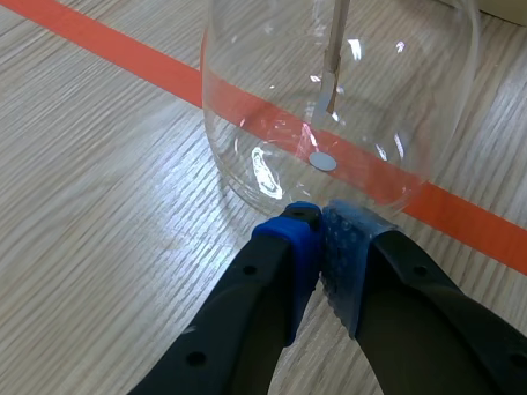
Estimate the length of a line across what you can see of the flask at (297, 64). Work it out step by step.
Physical span ≈ 14.3 cm
Endpoints: (200, 64), (476, 64)
Apparent span = 476 − 200 = 276 px
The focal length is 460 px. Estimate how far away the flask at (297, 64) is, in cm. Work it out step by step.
Distance = focal length × physical span ÷ apparent span = 460 × 14.3 ÷ 276 = 23.8 cm
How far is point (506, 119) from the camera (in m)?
0.22
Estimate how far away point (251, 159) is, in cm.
19.4
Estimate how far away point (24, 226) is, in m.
0.18
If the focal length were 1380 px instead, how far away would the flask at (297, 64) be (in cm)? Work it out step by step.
Distance = focal length × physical span ÷ apparent span = 1380 × 14.3 ÷ 276 = 71.5 cm
